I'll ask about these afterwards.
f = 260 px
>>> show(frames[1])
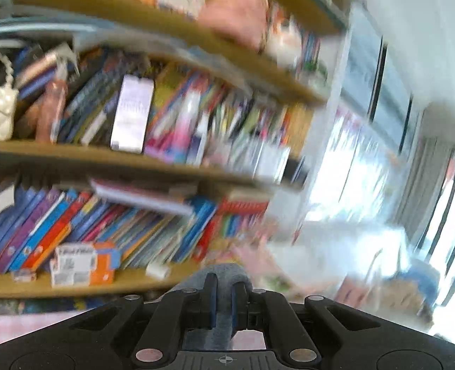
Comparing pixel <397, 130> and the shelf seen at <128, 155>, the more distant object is pixel <397, 130>.
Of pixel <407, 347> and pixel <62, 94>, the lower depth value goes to pixel <407, 347>.
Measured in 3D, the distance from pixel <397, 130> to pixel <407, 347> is 94.9 inches.
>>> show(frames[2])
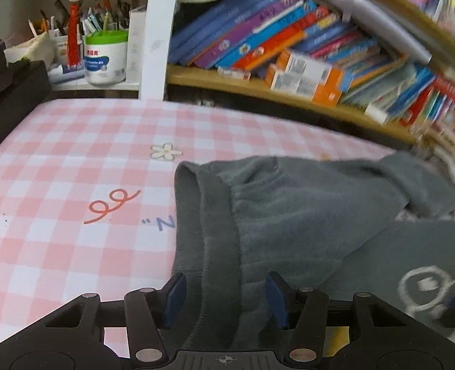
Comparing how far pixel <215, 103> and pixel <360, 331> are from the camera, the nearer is pixel <360, 331>.
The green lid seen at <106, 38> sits 15.2 inches from the camera.
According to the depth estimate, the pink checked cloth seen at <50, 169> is 9.8 inches from the camera.
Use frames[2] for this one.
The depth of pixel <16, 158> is 9.8 inches.
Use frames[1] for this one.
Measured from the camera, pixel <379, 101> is 63.8 inches away.
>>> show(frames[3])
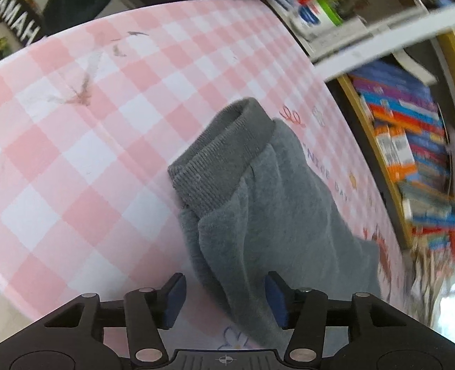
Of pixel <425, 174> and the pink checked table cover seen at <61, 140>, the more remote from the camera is pixel <425, 174>.
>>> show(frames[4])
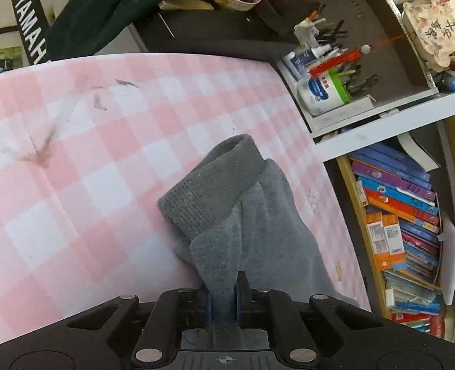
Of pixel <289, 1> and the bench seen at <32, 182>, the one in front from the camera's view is the bench seen at <32, 182>.
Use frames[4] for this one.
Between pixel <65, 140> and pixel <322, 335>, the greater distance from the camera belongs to pixel <65, 140>.
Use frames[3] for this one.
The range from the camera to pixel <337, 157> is 16.9 inches.
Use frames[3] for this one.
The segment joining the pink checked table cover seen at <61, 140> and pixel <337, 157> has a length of 16.4 inches.
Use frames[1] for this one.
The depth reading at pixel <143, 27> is 15.4 inches.
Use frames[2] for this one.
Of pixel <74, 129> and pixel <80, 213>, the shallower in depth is pixel <80, 213>.
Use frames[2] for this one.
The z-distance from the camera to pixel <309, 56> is 16.7 inches.
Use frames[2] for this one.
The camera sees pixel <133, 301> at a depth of 3.3 inches.
